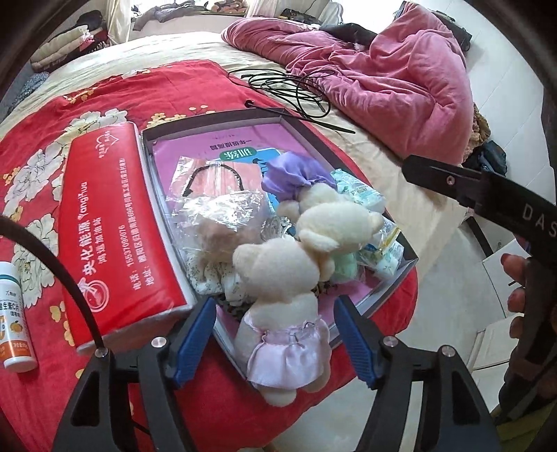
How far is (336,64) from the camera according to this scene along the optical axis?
43.9 cm

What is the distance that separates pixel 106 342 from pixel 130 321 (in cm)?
2.0

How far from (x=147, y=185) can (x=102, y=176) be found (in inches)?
1.43

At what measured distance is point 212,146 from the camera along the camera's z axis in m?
0.253

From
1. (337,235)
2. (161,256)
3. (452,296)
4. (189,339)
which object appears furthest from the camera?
(452,296)

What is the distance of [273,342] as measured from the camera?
110mm

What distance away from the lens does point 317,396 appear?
0.528 ft

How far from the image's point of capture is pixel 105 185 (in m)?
0.102

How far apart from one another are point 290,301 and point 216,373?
0.089 m

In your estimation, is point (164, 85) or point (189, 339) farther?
point (164, 85)

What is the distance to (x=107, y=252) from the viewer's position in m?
0.085

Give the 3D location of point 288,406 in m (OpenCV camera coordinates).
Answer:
(0.010, 0.140, 0.143)

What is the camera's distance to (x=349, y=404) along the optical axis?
0.557 meters

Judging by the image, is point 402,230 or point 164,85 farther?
point 164,85

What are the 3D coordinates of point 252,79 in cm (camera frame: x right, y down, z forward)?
(-6.4, -43.4, 44.1)

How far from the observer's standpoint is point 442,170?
86mm

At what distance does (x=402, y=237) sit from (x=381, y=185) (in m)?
0.139
